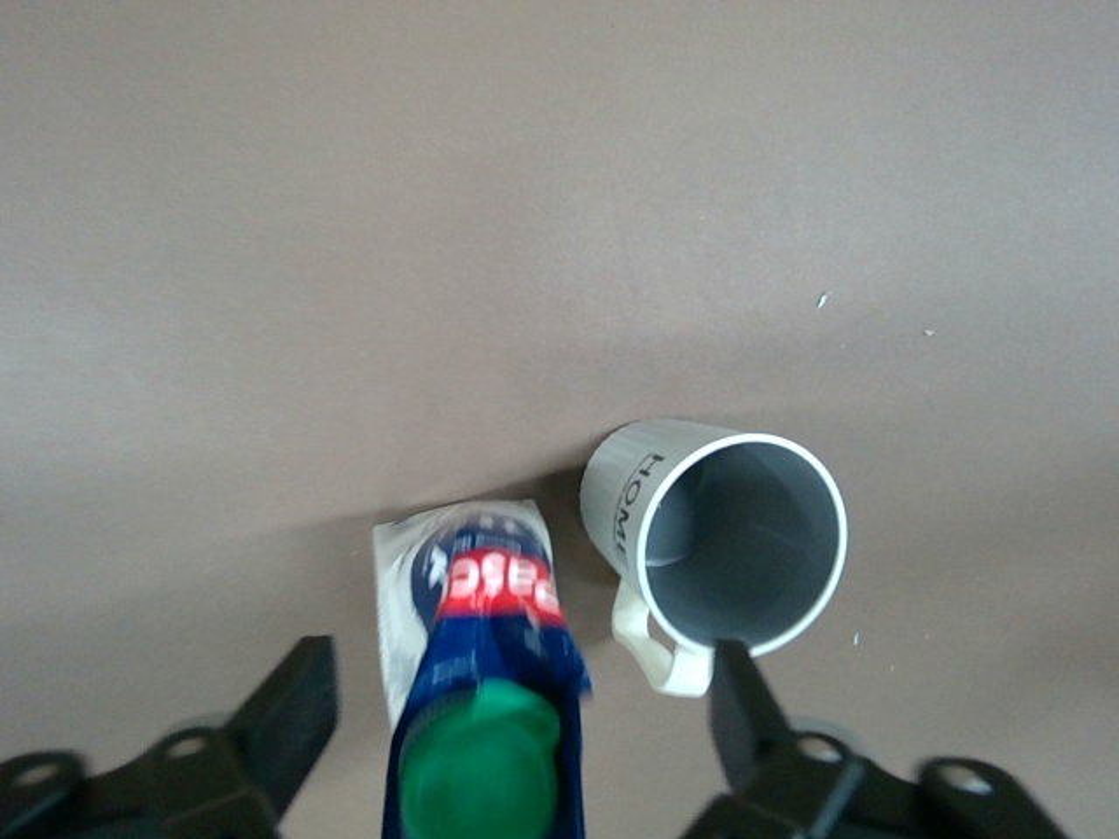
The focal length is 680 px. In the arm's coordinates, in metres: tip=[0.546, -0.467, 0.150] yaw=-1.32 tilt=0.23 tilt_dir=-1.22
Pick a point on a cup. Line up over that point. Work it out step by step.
Cup: pixel (717, 523)
Going straight down, the gripper lands at: (522, 683)
Error right in the picture ~ 0.120 m
Error up in the picture ~ 0.003 m
Picture right, in the arm's axes = (cos(yaw), sin(yaw)) = (cos(-1.32), sin(-1.32)) = (0.248, -0.969)
Picture up, in the arm's axes = (-sin(yaw), cos(yaw)) = (0.969, 0.248)
Move = error right * picture right + error up * picture up = 0.120 * (0.248, -0.969) + 0.003 * (0.969, 0.248) = (0.033, -0.116) m
Goal = tip + move = (0.546, -0.467) + (0.033, -0.116) = (0.579, -0.583) m
Distance to move = sqrt(0.033**2 + (-0.116)**2) = 0.121 m
Lined up already (within 0.02 m)? 0.121 >= 0.02, so no
